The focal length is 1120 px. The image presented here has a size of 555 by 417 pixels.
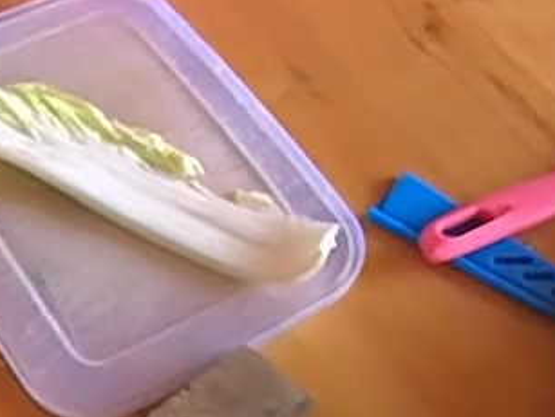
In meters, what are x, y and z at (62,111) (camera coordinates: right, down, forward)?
(-0.084, -0.038, 0.434)

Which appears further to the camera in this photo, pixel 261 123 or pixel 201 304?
pixel 261 123

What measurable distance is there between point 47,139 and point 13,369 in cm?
9.3

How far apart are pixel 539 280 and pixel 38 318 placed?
17.9 centimetres

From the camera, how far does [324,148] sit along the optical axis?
1.486 ft

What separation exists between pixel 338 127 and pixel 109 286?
12.2cm

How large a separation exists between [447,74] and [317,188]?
0.089 m

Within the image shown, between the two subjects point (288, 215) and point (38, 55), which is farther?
point (38, 55)

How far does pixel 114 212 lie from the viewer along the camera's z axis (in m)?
0.411

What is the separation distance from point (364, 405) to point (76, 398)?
9.7cm

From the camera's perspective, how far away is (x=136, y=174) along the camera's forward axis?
422mm

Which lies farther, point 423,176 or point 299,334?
point 423,176

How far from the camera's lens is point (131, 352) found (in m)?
0.380

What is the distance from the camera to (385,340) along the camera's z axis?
39.7 centimetres

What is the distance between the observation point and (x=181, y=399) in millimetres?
359

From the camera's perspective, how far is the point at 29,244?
40.5 centimetres

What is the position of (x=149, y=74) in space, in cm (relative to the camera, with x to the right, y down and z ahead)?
(-5.3, -5.5, 45.8)

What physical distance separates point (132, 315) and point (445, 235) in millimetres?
116

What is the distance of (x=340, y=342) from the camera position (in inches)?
15.55

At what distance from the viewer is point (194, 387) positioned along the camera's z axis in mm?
360

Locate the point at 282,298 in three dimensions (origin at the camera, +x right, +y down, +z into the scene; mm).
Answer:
(2, 31, 392)
